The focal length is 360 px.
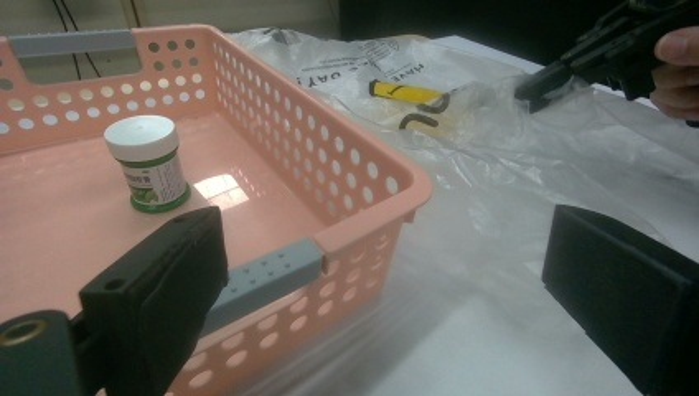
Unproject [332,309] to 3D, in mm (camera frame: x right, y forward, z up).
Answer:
(-9, 179, -55)

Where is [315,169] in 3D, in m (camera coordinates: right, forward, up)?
(-0.022, 0.235, 0.019)

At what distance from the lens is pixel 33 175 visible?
266mm

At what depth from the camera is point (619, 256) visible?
7.0 centimetres

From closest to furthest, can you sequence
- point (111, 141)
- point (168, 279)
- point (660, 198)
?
point (168, 279), point (111, 141), point (660, 198)

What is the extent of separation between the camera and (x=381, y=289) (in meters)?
0.215

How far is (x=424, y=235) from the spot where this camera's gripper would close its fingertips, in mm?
149

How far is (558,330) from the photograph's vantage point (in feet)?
0.666

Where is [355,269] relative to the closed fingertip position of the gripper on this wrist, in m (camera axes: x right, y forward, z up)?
(-0.007, 0.056, -0.026)

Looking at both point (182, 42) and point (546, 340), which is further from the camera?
point (182, 42)

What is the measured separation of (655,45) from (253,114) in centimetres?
29.3

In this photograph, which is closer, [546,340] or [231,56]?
[546,340]

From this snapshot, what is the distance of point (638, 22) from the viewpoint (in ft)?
0.819

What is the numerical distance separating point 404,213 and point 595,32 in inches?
9.93

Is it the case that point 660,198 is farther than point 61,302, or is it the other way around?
point 660,198

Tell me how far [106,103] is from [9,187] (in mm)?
98

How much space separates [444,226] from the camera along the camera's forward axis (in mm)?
263

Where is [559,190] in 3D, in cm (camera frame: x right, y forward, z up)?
(18.3, 31.1, 0.7)

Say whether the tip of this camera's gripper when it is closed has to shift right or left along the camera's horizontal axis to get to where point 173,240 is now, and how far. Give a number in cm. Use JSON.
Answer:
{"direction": "left", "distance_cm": 4.5}

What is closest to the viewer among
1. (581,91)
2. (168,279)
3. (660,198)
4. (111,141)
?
(168,279)

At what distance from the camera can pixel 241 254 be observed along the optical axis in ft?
0.745

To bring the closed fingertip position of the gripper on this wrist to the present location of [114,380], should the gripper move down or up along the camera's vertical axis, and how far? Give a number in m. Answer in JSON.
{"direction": "down", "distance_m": 0.022}

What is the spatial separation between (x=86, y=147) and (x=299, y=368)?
0.263m

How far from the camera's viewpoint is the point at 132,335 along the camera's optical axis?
0.056 metres

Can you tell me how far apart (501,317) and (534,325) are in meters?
0.019

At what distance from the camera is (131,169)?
0.224m

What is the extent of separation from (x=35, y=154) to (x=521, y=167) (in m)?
0.416
